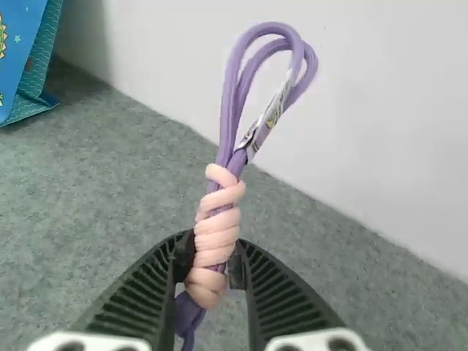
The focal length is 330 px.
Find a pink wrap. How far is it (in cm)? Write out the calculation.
Pixel: (216, 234)
Endpoints: (195, 234), (236, 240)
Size in pixels = √((236 - 195)² + (240 - 234)²) = 41 px
True size ≈ 1.5 cm
Depth = focal length × true size / size in pixels = 330 × 1.5 / 41 = 12.1 cm
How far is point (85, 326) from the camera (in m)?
0.075
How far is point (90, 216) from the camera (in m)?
0.326
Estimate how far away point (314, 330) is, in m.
0.079
